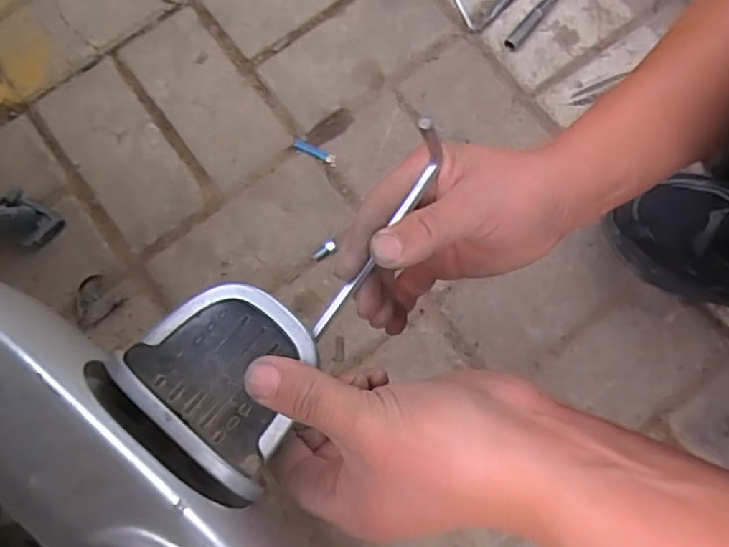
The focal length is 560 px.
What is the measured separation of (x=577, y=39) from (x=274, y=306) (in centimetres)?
47.1

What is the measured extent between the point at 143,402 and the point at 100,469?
0.03m

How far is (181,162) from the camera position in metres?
0.55

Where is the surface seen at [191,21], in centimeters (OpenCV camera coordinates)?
(-17.5, -25.6, 56.9)

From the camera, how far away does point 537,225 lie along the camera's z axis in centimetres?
28.3

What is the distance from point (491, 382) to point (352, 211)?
0.33 metres

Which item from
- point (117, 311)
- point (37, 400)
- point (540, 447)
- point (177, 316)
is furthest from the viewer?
point (117, 311)

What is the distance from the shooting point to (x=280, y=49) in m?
0.56

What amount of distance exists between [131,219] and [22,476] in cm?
35.8

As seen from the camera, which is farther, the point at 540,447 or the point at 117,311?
the point at 117,311

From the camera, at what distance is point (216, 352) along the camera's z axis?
0.25 metres

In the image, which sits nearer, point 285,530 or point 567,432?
point 567,432

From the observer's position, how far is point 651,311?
0.51 m

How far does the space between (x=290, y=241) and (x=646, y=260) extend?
32.5cm

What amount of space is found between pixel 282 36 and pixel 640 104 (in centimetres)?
39.0

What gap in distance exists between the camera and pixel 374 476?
0.21 metres

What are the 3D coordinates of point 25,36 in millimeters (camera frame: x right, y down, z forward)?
(-342, -240, 565)

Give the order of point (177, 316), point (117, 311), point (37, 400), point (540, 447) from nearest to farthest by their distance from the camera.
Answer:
1. point (540, 447)
2. point (37, 400)
3. point (177, 316)
4. point (117, 311)

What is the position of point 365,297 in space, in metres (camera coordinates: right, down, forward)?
(0.001, 0.012, 0.276)

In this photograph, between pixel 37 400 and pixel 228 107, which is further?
pixel 228 107

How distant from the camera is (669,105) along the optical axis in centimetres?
29.2

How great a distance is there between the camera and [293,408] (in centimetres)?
23.1

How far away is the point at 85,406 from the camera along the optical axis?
22.5 cm
